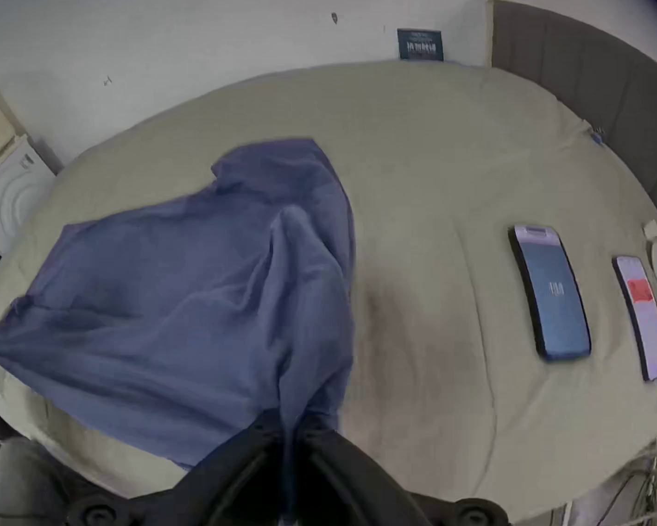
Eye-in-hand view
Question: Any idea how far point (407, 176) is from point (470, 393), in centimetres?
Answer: 25.1 centimetres

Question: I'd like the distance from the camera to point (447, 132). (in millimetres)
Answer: 370 millimetres

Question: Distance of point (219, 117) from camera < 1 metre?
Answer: yep

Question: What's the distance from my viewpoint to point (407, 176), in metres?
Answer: 0.315 metres

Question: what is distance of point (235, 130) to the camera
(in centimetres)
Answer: 48.0 centimetres

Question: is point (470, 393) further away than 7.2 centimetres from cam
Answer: yep

